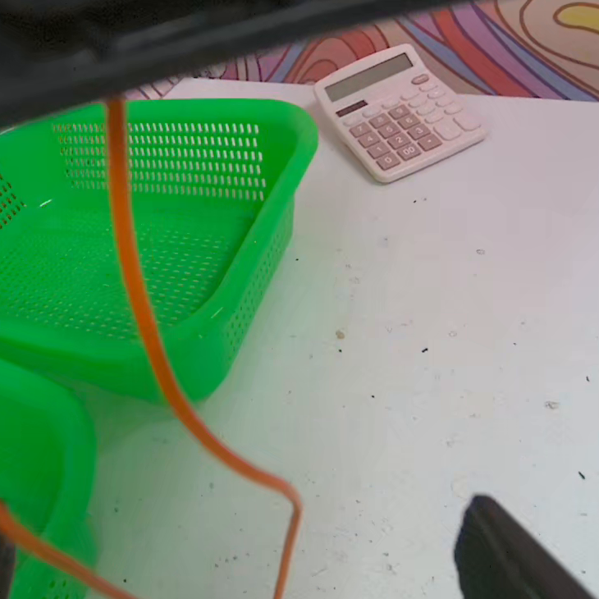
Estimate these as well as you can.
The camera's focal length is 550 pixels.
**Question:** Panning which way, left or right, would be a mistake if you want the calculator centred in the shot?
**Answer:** left

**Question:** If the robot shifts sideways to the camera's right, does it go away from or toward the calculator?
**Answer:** toward

